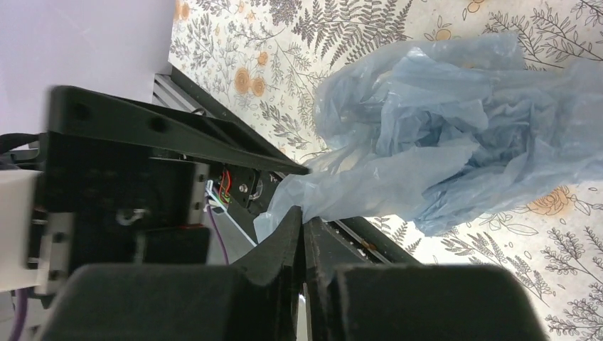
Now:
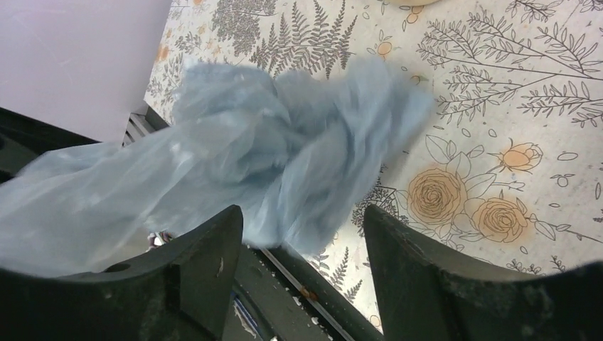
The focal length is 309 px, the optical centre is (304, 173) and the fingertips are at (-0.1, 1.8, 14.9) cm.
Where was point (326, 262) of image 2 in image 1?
[388, 223]
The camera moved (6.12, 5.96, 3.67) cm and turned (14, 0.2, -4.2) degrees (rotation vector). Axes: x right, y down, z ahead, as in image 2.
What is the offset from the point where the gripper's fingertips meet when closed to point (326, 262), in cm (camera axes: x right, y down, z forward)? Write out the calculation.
Match in image 1: (388, 223)
Lens distortion: small
Corrected for the turn = (388, 223) rotated by (-14, -0.2, 4.2) degrees = (386, 312)
Disparity in x = 386 - 326 = 60 px
Pixels from centre = 386 - 304 = 82 px
Depth = (focal length × move right - pixels from centre × move ahead) / disparity = (309 × 6.12 - 82 × 3.67) / 60 = (1891.08 - 300.94) / 60 = 1590.14 / 60 = 26.5 cm
Right of the camera = (x - centre x) × depth / focal length = (326 - 304) × 26.5 / 309 = 1.9 cm
Down from the camera = (y - centre y) × depth / focal length = (262 - 173) × 26.5 / 309 = 7.6 cm
From the fingertips = (right, down, depth) - fingertips = (1.9, 7.6, 26.5) - (-0.1, 1.8, 14.9) = (2.0, 5.8, 11.6) cm
Is that point where the fingertips would close? no
